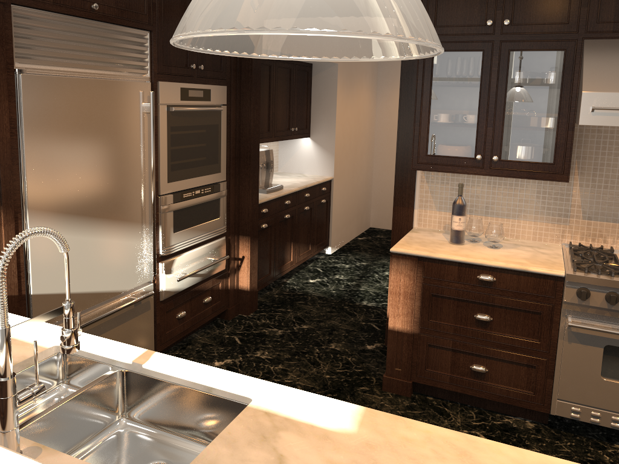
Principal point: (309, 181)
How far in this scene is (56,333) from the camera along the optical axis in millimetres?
1889

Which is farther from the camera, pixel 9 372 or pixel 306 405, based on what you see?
pixel 306 405

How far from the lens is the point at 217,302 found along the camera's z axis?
4.09 metres

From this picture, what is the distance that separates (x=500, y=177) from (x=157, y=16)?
2.36 m

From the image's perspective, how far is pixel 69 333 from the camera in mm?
1348

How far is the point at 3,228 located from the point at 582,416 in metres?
3.04

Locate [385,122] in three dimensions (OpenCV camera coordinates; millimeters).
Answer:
(1040, -813, 7316)

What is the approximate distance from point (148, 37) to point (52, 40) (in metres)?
0.68

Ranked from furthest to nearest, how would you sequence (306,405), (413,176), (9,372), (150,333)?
(413,176)
(150,333)
(306,405)
(9,372)

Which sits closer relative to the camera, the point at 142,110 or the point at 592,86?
the point at 592,86

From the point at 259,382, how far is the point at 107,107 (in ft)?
6.16

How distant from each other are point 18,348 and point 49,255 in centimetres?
93

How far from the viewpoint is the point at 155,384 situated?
5.49 feet

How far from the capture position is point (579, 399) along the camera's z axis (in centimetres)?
284

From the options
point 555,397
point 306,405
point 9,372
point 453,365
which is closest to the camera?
point 9,372

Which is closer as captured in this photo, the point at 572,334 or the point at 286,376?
the point at 572,334

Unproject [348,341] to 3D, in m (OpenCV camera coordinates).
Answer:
(0.29, 1.18, 3.95)

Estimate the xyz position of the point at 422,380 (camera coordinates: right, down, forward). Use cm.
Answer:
(68, 119, 320)

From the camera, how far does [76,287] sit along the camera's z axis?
9.17ft

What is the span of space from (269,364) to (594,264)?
2.09 metres

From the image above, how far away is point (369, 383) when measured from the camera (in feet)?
11.0

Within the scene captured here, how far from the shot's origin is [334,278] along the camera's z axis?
17.6ft

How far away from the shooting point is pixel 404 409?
3.09 metres
